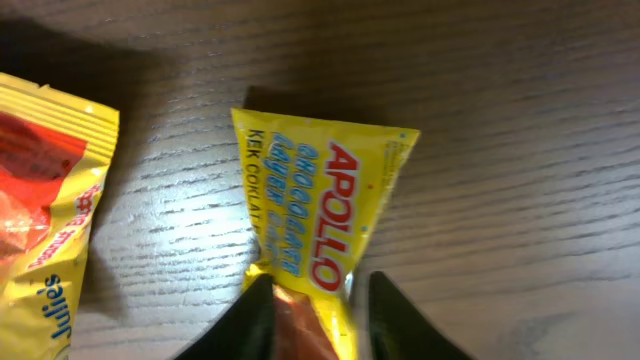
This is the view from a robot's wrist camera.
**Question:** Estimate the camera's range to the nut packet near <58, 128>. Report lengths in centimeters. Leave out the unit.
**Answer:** 8.0

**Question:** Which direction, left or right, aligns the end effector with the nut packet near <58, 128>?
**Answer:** left

